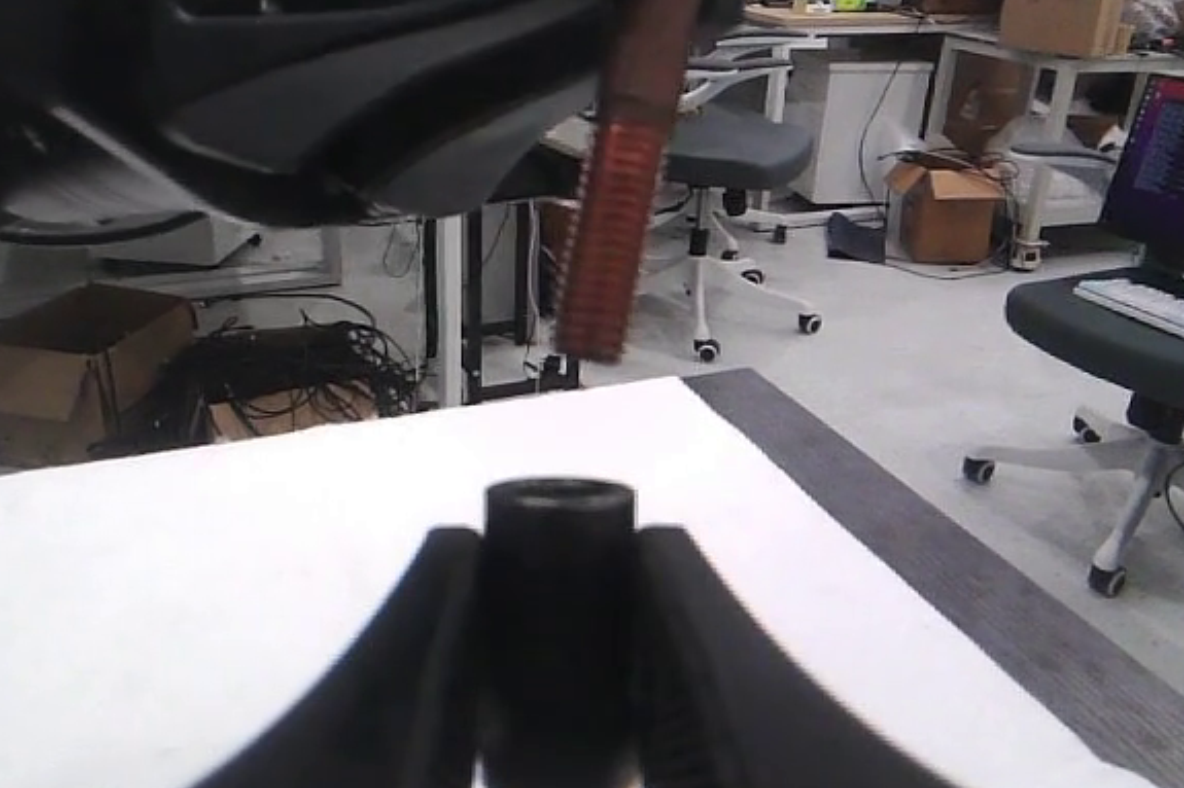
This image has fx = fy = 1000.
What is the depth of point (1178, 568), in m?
1.734
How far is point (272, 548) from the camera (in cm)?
59.0
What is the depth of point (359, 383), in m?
1.939
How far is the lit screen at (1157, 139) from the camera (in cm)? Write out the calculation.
Real span ≈ 30.6 cm
Edges: (1157, 77), (1157, 247)
Apparent span = 247 − 77 = 170 px
Depth = focal length × real span / apparent span = 1000 × 30.6 / 170 = 180.0 cm
